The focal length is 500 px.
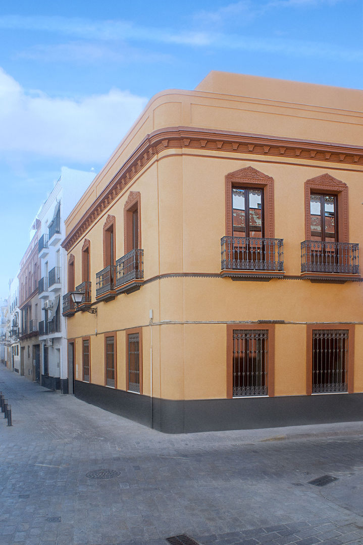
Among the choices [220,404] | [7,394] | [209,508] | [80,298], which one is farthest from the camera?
[7,394]

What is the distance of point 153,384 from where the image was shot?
42.7 ft

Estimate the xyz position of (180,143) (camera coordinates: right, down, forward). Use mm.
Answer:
(-13, -3247, 12609)

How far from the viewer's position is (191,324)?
1229 cm

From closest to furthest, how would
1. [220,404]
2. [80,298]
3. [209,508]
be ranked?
[209,508]
[220,404]
[80,298]

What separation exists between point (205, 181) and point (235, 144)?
1.27 meters

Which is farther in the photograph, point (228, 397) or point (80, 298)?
point (80, 298)

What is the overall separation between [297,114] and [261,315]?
18.0 ft

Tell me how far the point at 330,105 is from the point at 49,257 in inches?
786

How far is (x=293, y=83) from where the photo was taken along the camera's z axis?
14.2m

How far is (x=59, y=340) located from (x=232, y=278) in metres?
16.6

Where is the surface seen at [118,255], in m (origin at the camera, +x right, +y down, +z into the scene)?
(-2.03, -0.55, 16.28)

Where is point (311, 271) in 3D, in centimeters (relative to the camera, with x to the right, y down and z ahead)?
(334, -3, 1293)

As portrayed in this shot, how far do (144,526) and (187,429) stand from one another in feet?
19.2

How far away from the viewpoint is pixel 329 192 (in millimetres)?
13805

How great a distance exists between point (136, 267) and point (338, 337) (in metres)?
5.81

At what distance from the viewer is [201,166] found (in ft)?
41.6

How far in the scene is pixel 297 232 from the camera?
1327 centimetres

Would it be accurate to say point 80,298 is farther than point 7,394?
No

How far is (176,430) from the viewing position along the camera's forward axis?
1199 centimetres

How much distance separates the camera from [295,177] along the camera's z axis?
1340 centimetres

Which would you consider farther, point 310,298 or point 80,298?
point 80,298

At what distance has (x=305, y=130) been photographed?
13.5 metres
